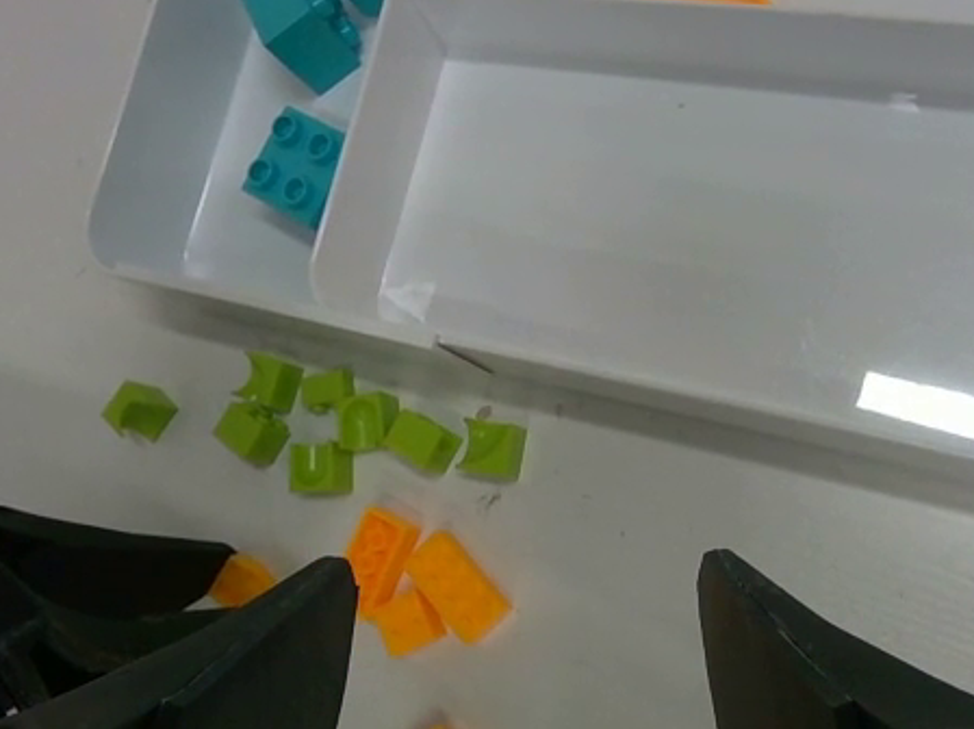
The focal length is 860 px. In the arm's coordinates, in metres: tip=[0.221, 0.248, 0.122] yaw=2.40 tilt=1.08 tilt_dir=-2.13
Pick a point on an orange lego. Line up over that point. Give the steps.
Orange lego: pixel (456, 586)
Spot straight below the gripper: (654, 589)
Gap right in the picture ≈ -0.057 m
Gap up in the picture ≈ 0.002 m
Picture right, in the arm's axes = (cos(yaw), sin(yaw)) = (cos(2.40), sin(2.40)) = (-0.737, 0.675)
Picture up, in the arm's axes = (-sin(yaw), cos(yaw)) = (-0.675, -0.737)
Move = gap right * picture right + gap up * picture up = -0.057 * (-0.737, 0.675) + 0.002 * (-0.675, -0.737) = (0.041, -0.040) m
Goal = tip + move = (0.221, 0.248) + (0.041, -0.040) = (0.262, 0.208) m
Length of the move = sqrt(0.041^2 + (-0.040)^2) = 0.057 m
Lined up before moving (within 0.02 m)? 0.057 >= 0.02, so no
